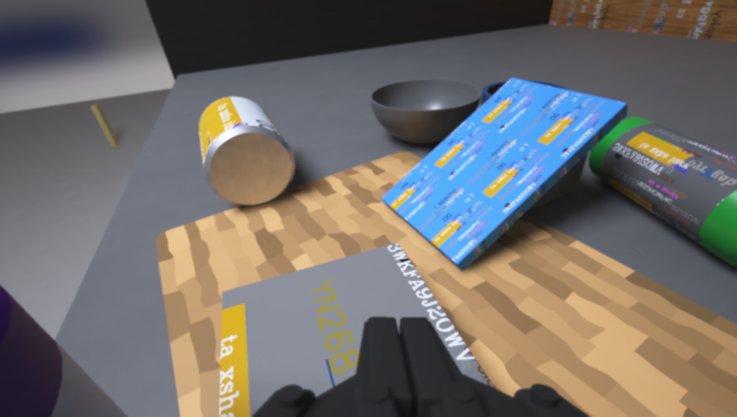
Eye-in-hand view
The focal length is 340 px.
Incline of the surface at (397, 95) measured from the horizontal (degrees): 70
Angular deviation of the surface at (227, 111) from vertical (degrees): 83
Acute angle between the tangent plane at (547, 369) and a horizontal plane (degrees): 0
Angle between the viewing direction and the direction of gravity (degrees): 56
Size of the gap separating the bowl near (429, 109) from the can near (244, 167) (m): 0.110
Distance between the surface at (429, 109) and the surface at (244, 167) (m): 0.267
